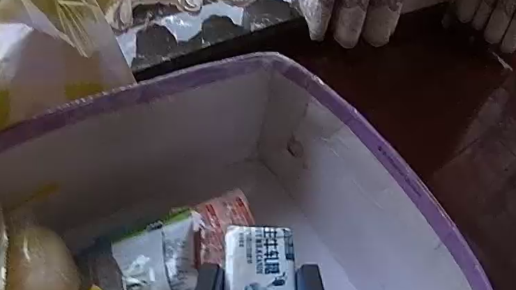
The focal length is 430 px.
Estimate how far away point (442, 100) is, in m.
1.272
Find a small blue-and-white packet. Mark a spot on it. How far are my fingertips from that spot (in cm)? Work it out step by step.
Where the fingertips would meet: pixel (265, 286), depth ≈ 12.9 cm
Small blue-and-white packet: pixel (261, 275), depth ≈ 11.5 cm
Forward = object depth - fingertip depth = 11.5 - 12.9 = -1.4 cm
Right of the fingertips ≈ -0.1 cm
Down from the fingertips ≈ -0.7 cm
Total distance = √(forward² + right² + down²) = √((-1.4)² + (-0.1)² + (-0.7)²) = 1.6 cm
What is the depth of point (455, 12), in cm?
137.0
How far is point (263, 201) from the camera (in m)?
0.353
